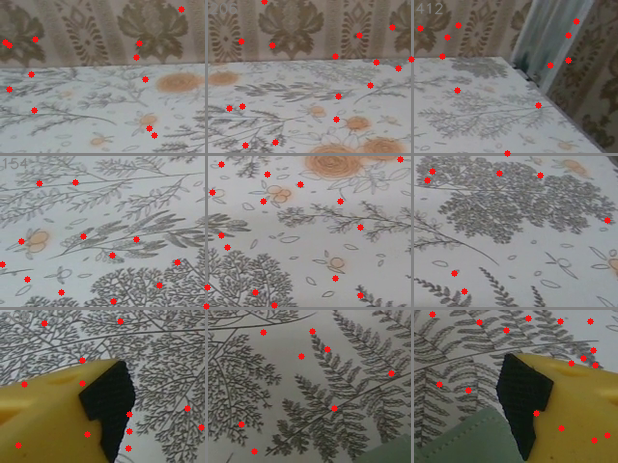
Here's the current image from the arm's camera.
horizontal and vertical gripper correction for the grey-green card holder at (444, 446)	2.1 inches to the right, 2.8 inches down.
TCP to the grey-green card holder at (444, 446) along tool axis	1.2 inches.
